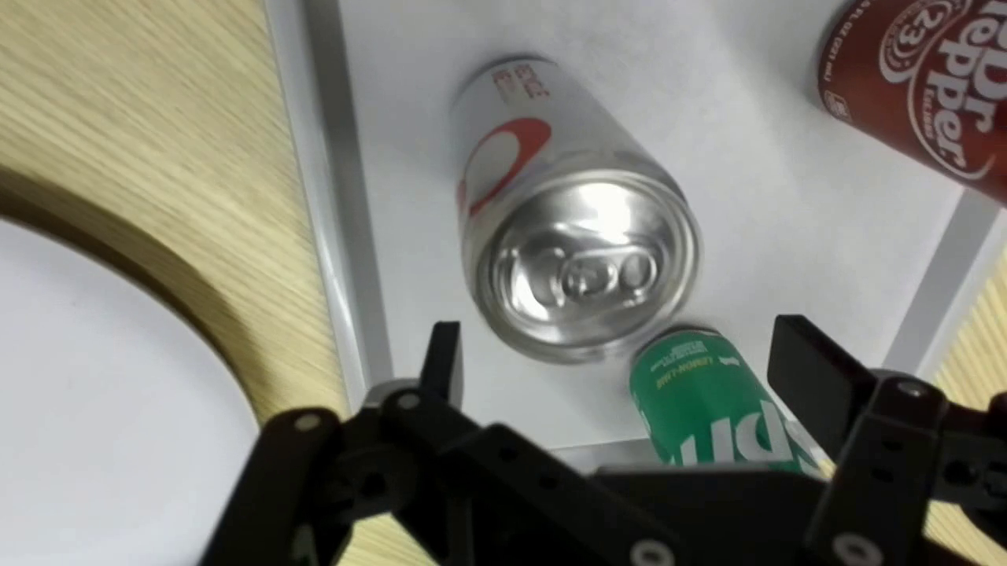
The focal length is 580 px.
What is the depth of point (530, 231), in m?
0.136
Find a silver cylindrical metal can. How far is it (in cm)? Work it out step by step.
Pixel: (578, 211)
Opposite edges: (471, 297), (633, 139)
Size in the image = √((633 − 471)² + (297 − 139)²) = 226 px
True size ≈ 5.7 cm
Depth = focal length × true size ÷ size in the image = 580 × 5.7 ÷ 226 = 14.6 cm
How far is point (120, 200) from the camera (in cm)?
21.6
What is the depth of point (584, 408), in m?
0.311
